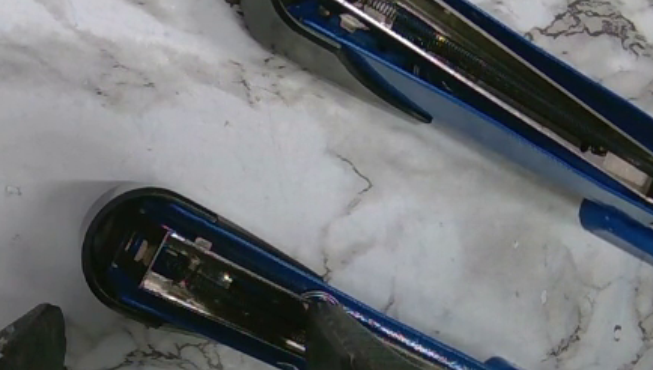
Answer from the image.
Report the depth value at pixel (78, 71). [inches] 5.6 in.
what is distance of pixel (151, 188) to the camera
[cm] 14.7 cm.
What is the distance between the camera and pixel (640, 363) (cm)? 25.3 cm.
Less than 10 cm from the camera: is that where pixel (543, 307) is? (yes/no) No.
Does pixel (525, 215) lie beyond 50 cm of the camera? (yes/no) No.
